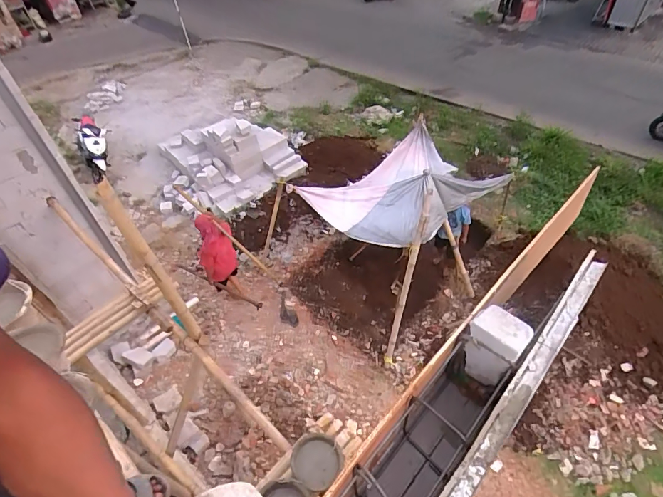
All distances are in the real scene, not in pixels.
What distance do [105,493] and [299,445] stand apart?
193.0cm

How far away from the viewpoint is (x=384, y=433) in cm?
76.9

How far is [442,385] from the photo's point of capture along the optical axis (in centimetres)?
101.3

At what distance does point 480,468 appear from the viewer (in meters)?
0.70

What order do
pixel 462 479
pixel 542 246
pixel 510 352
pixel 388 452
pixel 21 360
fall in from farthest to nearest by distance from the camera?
pixel 542 246, pixel 388 452, pixel 510 352, pixel 462 479, pixel 21 360

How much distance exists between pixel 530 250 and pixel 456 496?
2.086 ft

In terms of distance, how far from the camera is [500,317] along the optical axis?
0.86 metres

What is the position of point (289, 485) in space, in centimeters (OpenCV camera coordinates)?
(-20.4, 115.6, 196.3)

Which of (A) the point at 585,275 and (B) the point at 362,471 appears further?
(A) the point at 585,275

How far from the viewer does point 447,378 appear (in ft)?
3.29

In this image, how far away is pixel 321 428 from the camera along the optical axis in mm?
2240

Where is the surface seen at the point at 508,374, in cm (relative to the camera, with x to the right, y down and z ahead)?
(37.4, 26.6, 85.2)

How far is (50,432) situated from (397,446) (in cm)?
77.1

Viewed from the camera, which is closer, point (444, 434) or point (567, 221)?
point (444, 434)

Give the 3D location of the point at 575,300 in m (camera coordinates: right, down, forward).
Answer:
(0.552, 0.119, 0.915)

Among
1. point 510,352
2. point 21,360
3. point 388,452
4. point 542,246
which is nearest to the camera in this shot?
point 21,360

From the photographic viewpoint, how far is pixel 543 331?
870 mm

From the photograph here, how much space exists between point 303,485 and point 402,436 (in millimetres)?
1276

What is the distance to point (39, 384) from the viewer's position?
0.33 meters

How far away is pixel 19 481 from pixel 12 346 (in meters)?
0.12

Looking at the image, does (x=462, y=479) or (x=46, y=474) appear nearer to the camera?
(x=46, y=474)

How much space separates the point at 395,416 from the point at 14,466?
0.61 meters

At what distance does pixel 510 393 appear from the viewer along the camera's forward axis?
0.79 meters
